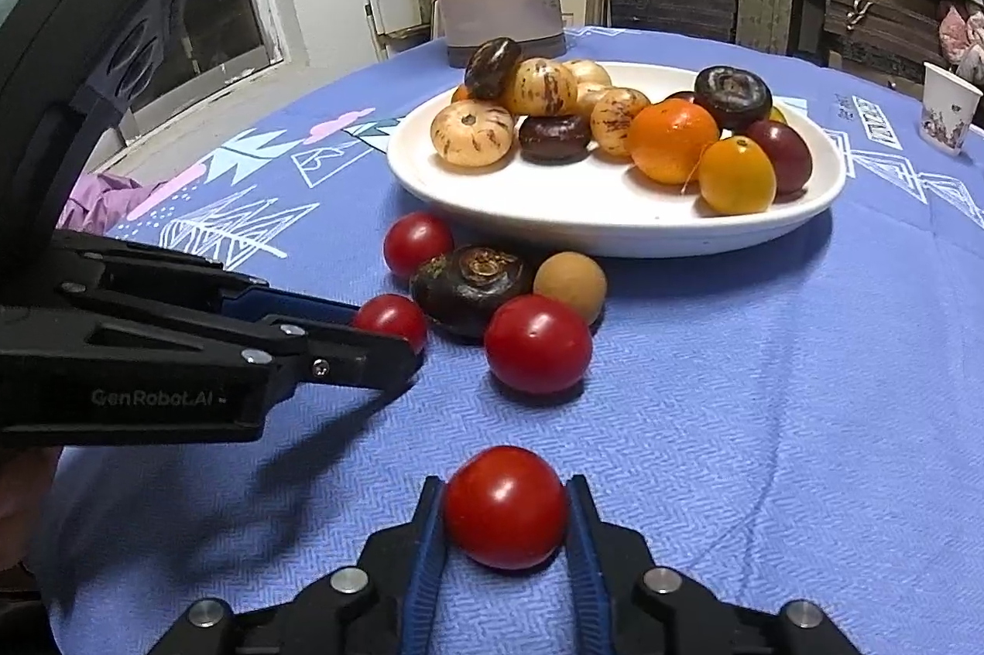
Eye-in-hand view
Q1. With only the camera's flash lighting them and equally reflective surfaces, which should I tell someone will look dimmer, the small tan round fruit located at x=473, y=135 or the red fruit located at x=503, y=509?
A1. The small tan round fruit

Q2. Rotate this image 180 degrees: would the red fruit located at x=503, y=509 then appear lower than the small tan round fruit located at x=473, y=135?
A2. No

